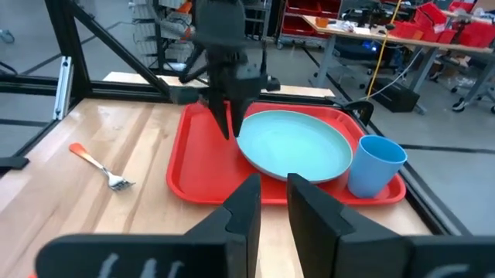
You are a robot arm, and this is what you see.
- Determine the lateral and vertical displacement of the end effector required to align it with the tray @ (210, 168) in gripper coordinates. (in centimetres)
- Go 8.2 centimetres left and 16.3 centimetres down.
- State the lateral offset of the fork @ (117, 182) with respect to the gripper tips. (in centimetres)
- Probably 23.0 centimetres left.
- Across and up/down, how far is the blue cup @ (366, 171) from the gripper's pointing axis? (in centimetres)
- It's 18.9 centimetres right and 13.9 centimetres down.
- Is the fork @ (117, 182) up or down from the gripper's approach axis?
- Go down.
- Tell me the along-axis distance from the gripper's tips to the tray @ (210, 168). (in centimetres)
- Approximately 33.5 centimetres.
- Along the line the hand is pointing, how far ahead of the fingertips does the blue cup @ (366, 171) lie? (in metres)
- Roughly 0.280 metres.
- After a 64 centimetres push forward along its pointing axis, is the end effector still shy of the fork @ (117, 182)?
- No
